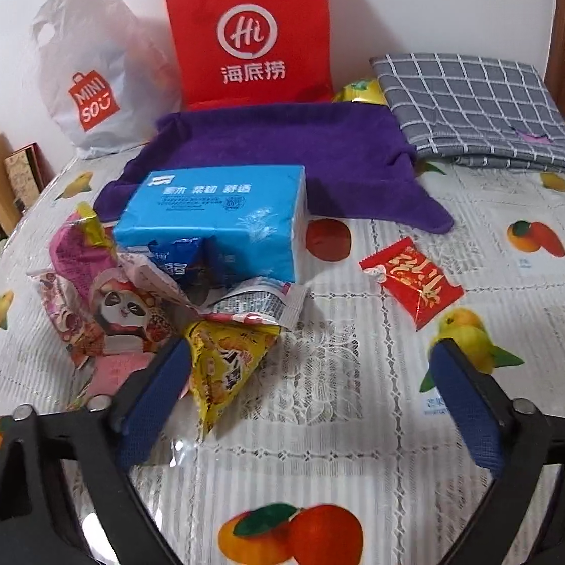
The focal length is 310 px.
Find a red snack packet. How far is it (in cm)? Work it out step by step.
Position in the image: (402, 268)
Endpoints: (392, 295), (430, 260)
Size in the image = sqrt((430 - 392)^2 + (295 - 260)^2) = 52 px
Physical size ≈ 3.9 cm
Distance = focal length * physical size / size in the image = 310 * 3.9 / 52 = 23.2 cm
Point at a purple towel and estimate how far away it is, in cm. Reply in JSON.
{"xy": [354, 153], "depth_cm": 37.0}
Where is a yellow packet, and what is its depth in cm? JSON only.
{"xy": [226, 350], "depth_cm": 16.2}
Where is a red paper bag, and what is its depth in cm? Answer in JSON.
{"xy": [251, 26], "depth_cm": 32.9}
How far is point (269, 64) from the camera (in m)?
0.373
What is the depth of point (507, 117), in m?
0.387
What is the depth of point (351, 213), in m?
0.291
